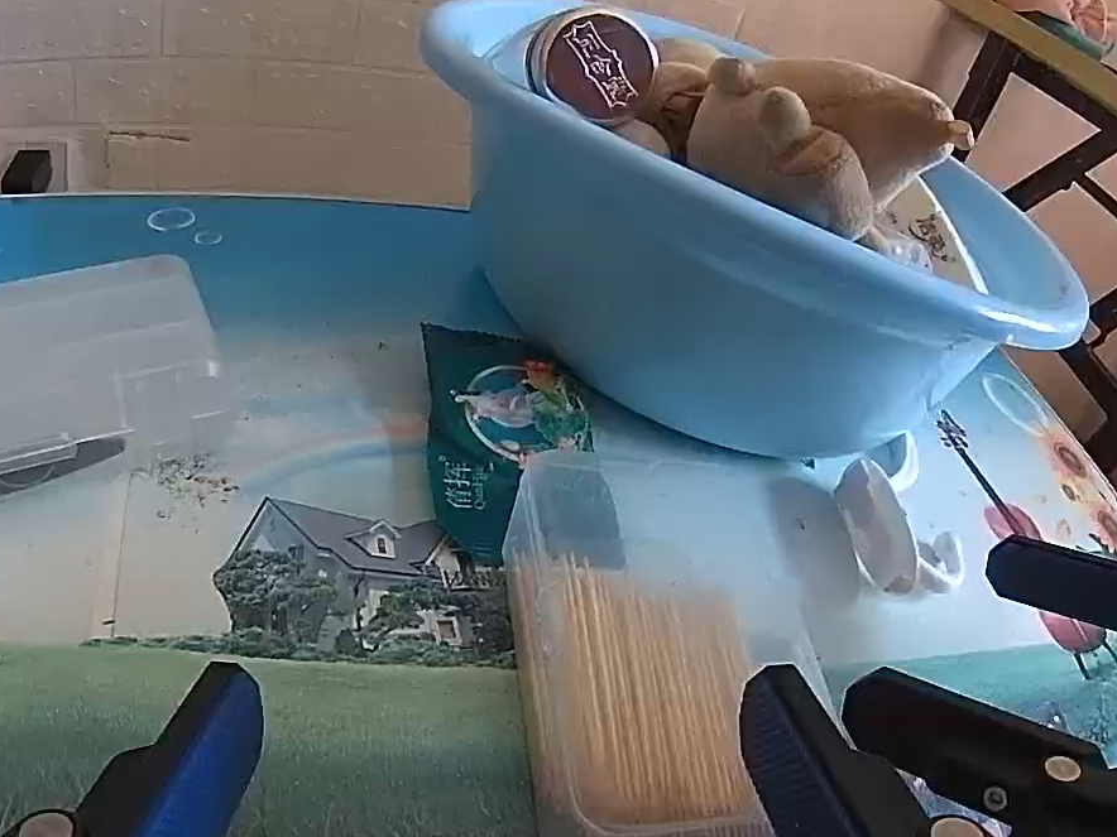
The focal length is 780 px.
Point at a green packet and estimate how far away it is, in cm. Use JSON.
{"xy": [503, 403], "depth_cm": 21.9}
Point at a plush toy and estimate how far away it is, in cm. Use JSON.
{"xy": [756, 140], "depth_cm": 15.5}
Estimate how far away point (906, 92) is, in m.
0.143
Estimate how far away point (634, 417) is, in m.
0.247
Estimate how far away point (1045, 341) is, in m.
0.168
